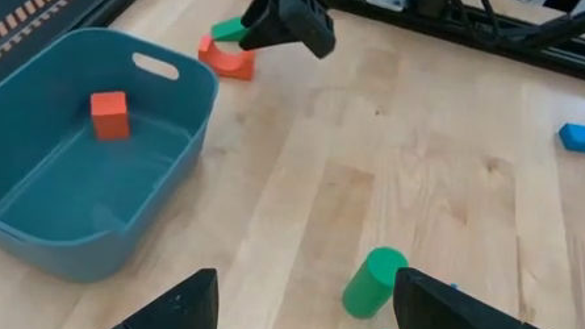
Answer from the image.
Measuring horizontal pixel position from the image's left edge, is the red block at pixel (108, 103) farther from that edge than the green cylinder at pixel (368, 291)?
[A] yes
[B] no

B

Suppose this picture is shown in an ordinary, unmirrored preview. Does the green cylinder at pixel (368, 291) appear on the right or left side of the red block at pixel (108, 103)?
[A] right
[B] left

A

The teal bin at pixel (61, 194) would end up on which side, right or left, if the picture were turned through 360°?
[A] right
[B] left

B

